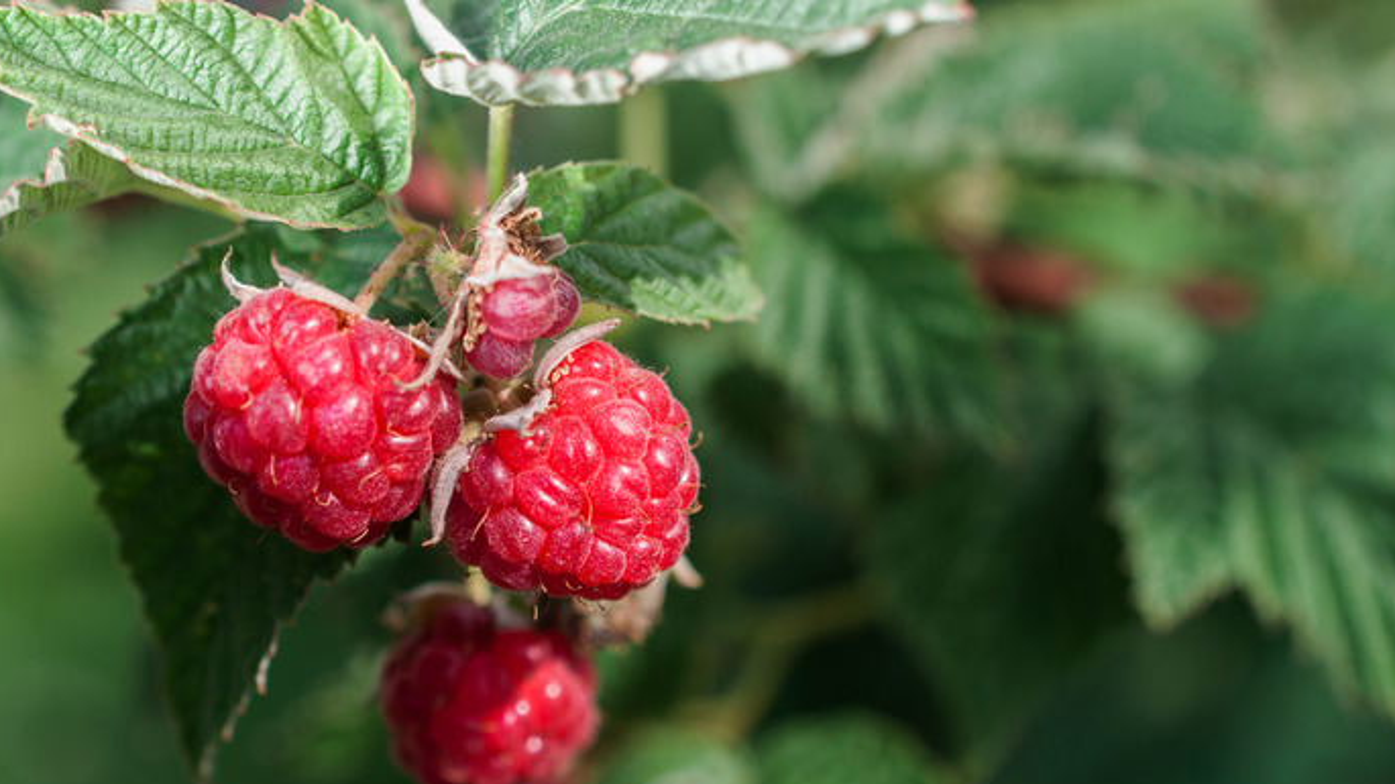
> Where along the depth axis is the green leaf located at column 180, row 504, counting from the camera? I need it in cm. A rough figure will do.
approximately 15 centimeters
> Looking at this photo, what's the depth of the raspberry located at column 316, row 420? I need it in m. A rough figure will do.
approximately 0.13 meters
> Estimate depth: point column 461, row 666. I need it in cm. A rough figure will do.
approximately 16 centimeters
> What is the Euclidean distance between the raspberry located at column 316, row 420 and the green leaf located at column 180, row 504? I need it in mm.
approximately 24 millimeters
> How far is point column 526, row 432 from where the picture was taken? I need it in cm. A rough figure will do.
approximately 14 centimeters
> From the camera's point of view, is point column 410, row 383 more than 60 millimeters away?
yes
